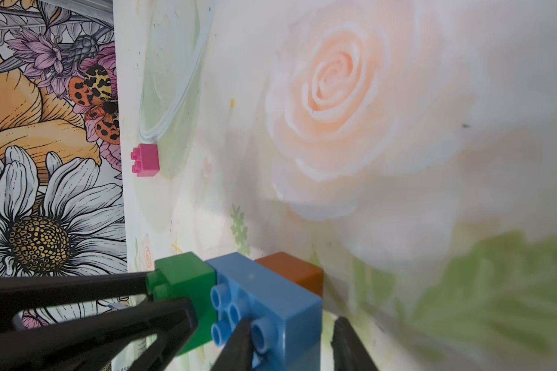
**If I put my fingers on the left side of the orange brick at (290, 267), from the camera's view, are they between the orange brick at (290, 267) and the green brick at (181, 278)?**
Yes.

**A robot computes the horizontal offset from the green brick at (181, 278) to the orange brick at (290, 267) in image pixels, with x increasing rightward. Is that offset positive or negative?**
Positive.

